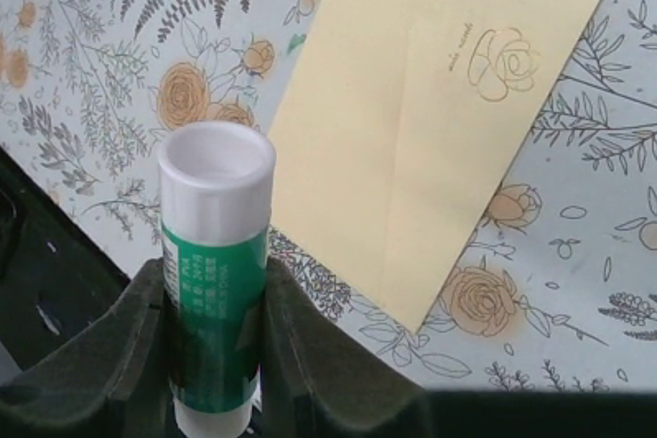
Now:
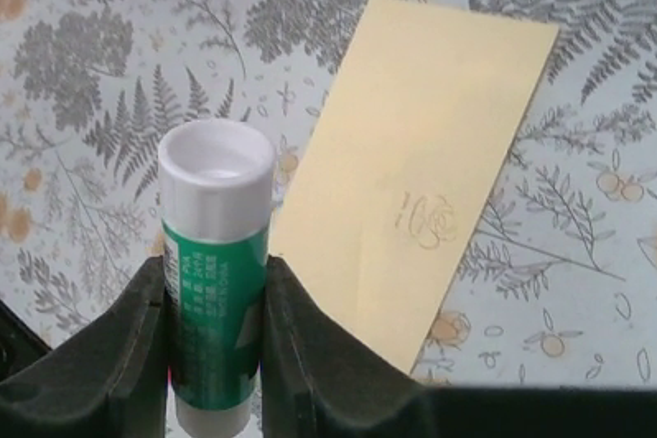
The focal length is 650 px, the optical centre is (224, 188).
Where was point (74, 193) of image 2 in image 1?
[71, 30]
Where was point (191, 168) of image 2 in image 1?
moved
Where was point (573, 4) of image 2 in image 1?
out of view
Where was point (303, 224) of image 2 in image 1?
[331, 67]
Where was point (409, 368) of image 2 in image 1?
[456, 252]
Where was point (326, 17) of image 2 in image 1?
out of view
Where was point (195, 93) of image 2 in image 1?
out of view
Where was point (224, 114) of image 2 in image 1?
out of view
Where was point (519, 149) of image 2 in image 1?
out of view
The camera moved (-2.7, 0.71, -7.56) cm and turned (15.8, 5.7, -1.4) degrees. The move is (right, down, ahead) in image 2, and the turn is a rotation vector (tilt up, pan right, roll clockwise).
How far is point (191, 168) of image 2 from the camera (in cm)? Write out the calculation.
In image 1: it moved, so can't triangulate
Depth by eye: about 10.4 cm
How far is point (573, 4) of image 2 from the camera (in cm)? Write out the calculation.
In image 1: out of view, so can't triangulate
Depth by eye: about 31.1 cm
